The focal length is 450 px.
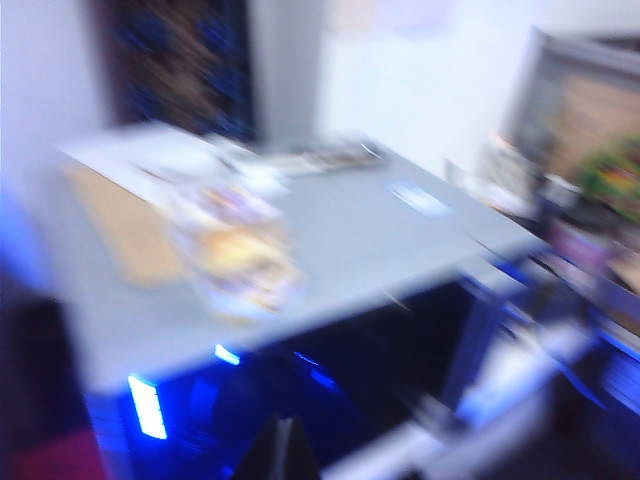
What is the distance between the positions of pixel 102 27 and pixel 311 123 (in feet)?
1.17

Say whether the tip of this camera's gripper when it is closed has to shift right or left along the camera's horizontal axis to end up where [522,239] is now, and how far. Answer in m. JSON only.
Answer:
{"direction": "right", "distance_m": 0.216}

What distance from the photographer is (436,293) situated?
16.66 inches

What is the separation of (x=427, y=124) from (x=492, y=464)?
67.7 centimetres

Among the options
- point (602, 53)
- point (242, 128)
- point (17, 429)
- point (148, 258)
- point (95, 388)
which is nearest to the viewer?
point (95, 388)

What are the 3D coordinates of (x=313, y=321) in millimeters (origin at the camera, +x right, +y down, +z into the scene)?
(-12, 61, 345)

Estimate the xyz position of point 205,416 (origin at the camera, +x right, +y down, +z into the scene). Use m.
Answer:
(-0.090, 0.129, 0.334)

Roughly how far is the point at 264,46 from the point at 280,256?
0.67 m

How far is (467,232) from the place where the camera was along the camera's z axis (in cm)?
48.5

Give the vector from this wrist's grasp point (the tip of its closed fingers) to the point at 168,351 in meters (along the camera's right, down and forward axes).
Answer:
(-0.097, 0.035, 0.207)

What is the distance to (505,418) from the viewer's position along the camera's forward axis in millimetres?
849

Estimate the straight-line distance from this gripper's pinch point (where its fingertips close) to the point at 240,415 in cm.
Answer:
28.6

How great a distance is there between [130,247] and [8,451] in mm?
522

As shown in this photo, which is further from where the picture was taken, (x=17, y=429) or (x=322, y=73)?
(x=17, y=429)

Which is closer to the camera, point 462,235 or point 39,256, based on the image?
point 462,235

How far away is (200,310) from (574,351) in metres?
0.70

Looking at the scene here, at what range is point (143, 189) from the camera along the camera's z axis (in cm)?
47.1

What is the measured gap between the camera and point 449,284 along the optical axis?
16.66 inches

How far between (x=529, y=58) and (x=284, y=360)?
1018 millimetres

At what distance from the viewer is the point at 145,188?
471 mm

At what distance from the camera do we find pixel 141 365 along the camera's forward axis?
291 millimetres

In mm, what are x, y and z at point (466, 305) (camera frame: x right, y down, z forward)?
(131, 61, 432)

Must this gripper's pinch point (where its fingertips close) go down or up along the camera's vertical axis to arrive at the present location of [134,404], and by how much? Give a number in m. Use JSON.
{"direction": "down", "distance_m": 0.065}

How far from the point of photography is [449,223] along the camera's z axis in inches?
19.55

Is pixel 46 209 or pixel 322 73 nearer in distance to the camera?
pixel 46 209

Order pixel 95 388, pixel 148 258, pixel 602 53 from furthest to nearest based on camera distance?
pixel 602 53 → pixel 148 258 → pixel 95 388

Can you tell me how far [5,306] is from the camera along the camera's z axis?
830mm
